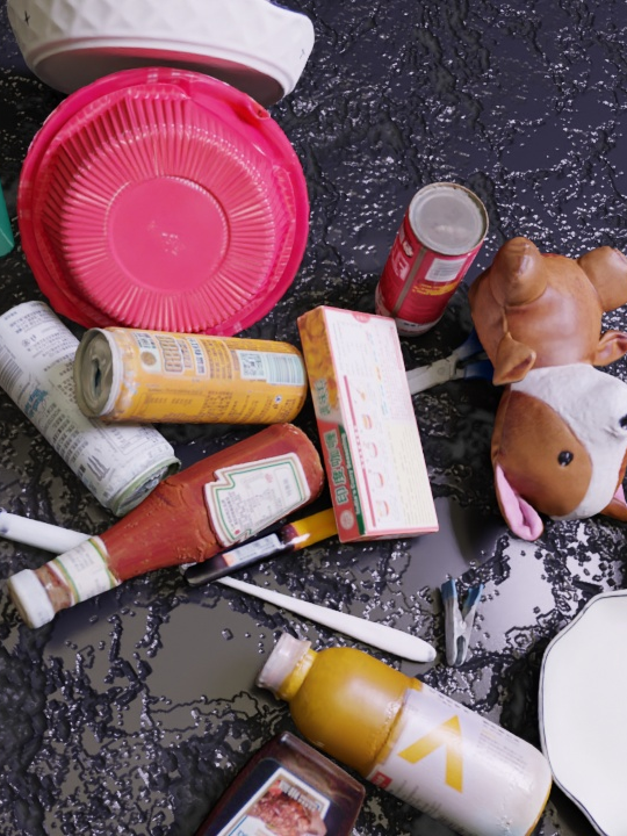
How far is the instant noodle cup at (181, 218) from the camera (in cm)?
69.2
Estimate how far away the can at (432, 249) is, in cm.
73.7
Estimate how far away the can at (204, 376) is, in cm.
68.8
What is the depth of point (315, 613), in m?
0.694
